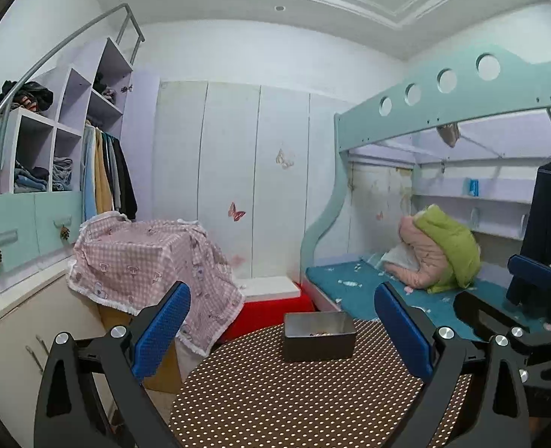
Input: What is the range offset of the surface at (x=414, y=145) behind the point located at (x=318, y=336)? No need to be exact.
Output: approximately 5ft
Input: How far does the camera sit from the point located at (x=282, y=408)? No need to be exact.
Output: approximately 1ft
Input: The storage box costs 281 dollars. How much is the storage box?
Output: The storage box costs 281 dollars.
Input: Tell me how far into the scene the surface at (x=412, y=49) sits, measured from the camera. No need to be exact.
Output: approximately 5ft
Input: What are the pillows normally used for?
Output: Resting your head on
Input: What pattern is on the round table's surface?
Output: Small dark polka dots
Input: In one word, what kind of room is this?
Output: Bedroom
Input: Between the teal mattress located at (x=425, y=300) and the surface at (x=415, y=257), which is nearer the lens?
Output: the teal mattress located at (x=425, y=300)
